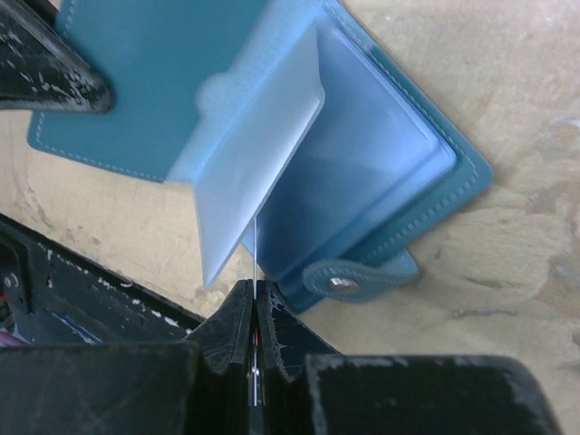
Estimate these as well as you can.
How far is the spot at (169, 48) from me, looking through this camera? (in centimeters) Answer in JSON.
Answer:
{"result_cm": 13.8}
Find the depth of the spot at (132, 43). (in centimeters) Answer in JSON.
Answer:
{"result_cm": 13.3}
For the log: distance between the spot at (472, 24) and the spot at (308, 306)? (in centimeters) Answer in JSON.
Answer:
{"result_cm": 12.3}
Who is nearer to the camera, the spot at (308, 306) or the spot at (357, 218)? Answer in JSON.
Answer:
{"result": "spot at (357, 218)"}
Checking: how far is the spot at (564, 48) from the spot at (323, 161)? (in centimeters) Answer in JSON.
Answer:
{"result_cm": 8.0}
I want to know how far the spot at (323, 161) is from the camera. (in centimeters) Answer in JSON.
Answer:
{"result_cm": 15.8}
